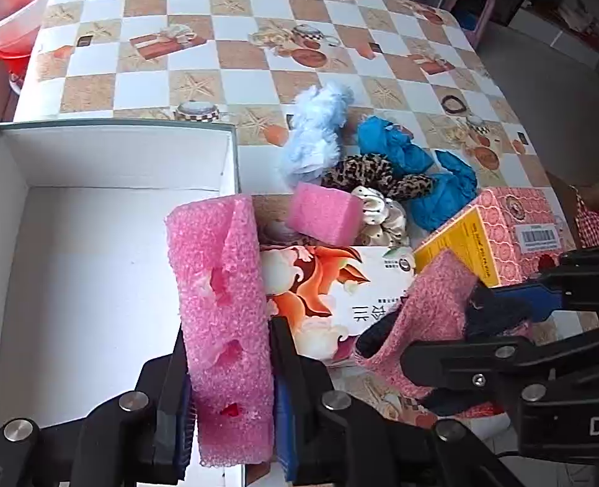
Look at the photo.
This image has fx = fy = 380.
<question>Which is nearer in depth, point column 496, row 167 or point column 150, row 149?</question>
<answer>point column 150, row 149</answer>
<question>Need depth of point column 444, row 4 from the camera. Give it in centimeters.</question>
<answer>approximately 134.6 cm</answer>
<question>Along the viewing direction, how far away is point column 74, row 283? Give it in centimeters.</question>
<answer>approximately 28.9 cm</answer>
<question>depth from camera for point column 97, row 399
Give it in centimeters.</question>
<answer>approximately 25.7 cm</answer>
